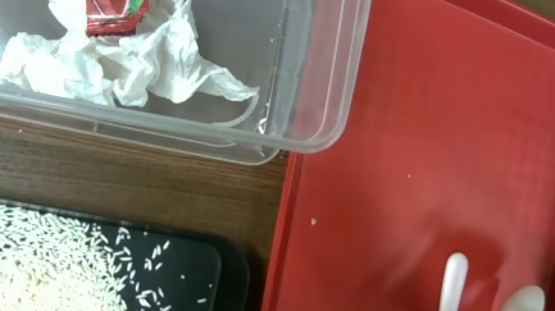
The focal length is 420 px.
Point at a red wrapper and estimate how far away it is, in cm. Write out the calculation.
Location: (121, 21)
Edges: (87, 6), (148, 6)
Span in the image = 148 - 87 = 61 px
Physical span: about 2.9 cm
Distance from the camera = focal length * physical span / span in the image = 420 * 2.9 / 61 = 20.0 cm
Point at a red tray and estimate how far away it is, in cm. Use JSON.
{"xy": [456, 170], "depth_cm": 34.6}
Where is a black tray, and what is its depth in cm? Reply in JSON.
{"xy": [205, 259], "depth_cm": 27.7}
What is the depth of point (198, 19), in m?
0.268
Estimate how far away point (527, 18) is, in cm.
34.7
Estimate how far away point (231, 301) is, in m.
0.285
